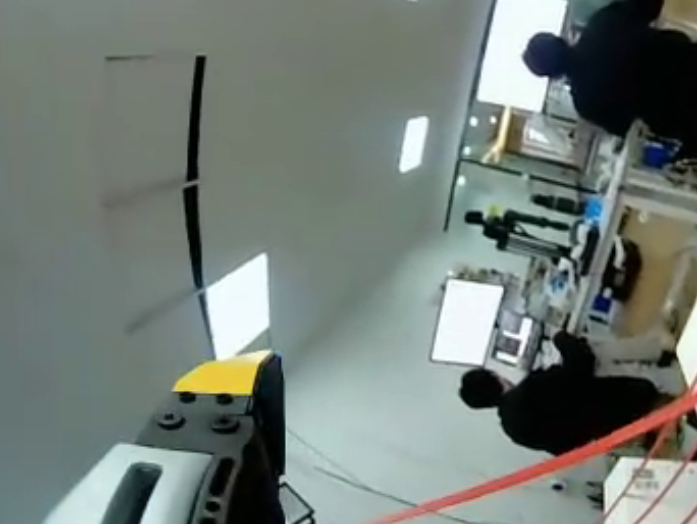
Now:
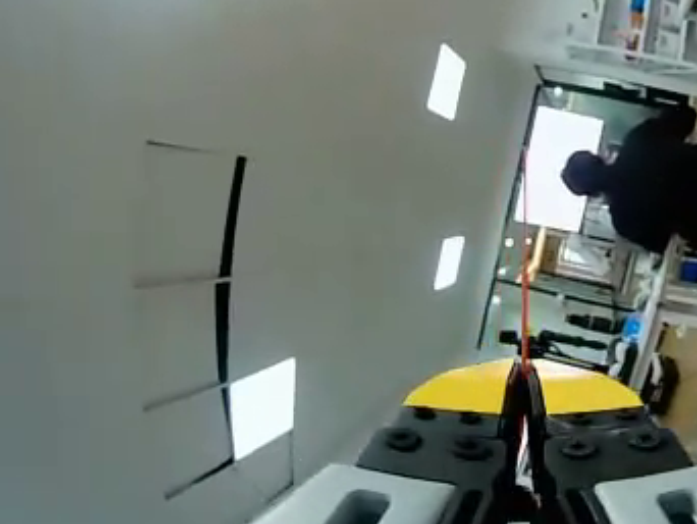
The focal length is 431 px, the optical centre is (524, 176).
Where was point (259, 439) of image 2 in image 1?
[239, 342]
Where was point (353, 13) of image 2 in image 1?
out of view
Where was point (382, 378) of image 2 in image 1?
[352, 266]
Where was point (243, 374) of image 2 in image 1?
[218, 276]
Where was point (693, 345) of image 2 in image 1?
[655, 231]
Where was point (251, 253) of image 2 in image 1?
[216, 153]
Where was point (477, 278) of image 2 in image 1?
[443, 158]
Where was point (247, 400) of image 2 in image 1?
[223, 302]
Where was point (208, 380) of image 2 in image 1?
[185, 287]
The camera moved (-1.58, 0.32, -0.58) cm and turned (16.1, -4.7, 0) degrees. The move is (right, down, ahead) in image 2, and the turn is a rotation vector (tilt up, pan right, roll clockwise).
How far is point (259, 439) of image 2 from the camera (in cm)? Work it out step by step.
Same point in image 1: (239, 342)
Lens distortion: too large to triangulate
Depth by eye ≈ 191.1 cm
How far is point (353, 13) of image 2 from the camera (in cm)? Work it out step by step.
Same point in image 1: out of view, so can't triangulate
Depth by eye ≈ 223.6 cm
